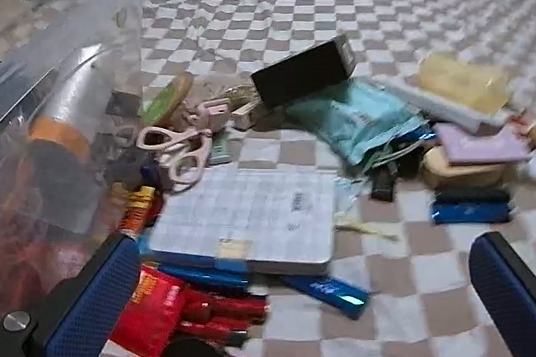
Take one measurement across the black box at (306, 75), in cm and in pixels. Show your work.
Actual size ≈ 4.4 cm
Edge pixels: (297, 54), (313, 92)
Size in pixels = √((313 − 297)² + (92 − 54)²) = 41 px
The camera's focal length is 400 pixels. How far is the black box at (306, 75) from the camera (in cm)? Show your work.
Depth = focal length × actual size ÷ size in pixels = 400 × 4.4 ÷ 41 = 42.9 cm
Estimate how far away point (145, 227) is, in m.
0.316
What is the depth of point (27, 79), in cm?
14.1
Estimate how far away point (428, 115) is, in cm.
43.3
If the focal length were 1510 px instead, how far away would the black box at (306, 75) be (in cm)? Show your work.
Depth = focal length × actual size ÷ size in pixels = 1510 × 4.4 ÷ 41 = 162.0 cm
